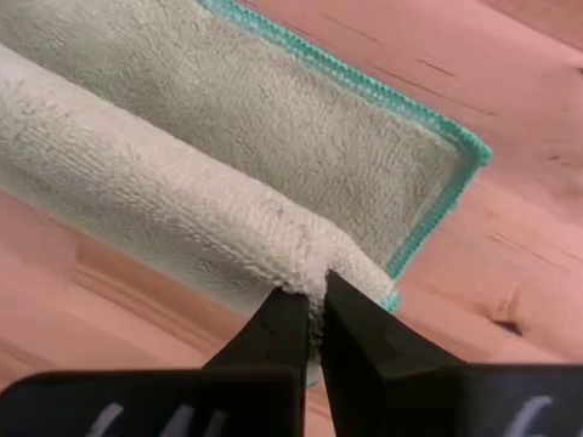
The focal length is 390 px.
**Question:** What's the z-distance of the point at column 521, row 166 from the camera? (in inches) Roughly is fine.
**Answer:** 5 in

**Question:** What's the z-distance of the point at column 409, row 140 from the camera? (in inches) Roughly is fine.
**Answer:** 5 in

**Question:** What's the z-distance of the point at column 425, row 203 from the camera? (in inches) Roughly is fine.
**Answer:** 5 in

**Question:** What's the z-distance of the point at column 550, row 197 from the camera? (in inches) Roughly is fine.
**Answer:** 5 in

**Question:** What's the z-distance of the point at column 205, row 112 from the camera? (in inches) Roughly is fine.
**Answer:** 5 in

**Question:** What's the z-distance of the point at column 429, row 44 from the camera? (in inches) Roughly is fine.
**Answer:** 5 in

**Question:** Could you check if the point at column 286, row 358 is closer to the camera than 3 in? Return a boolean.
**Answer:** true

